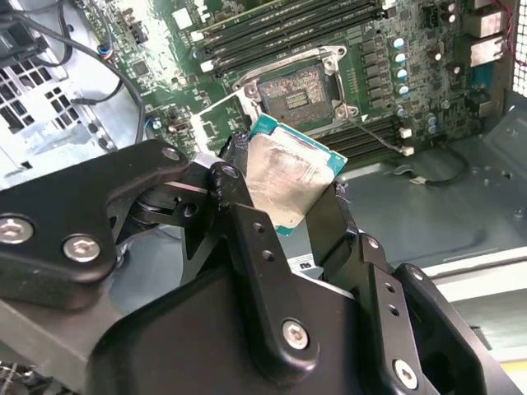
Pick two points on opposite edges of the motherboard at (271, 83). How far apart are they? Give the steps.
Physical size ~ 31.2 cm
Opposite edges: (133, 83), (492, 83)
Size in the image = 492 - 133 = 359 px
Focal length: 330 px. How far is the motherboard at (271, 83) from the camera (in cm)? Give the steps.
Depth = focal length * physical size / size in the image = 330 * 31.2 / 359 = 28.7 cm
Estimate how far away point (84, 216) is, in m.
0.067
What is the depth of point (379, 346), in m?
0.071
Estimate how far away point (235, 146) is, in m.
0.133
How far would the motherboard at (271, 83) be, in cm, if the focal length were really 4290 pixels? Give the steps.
Depth = focal length * physical size / size in the image = 4290 * 31.2 / 359 = 372.8 cm
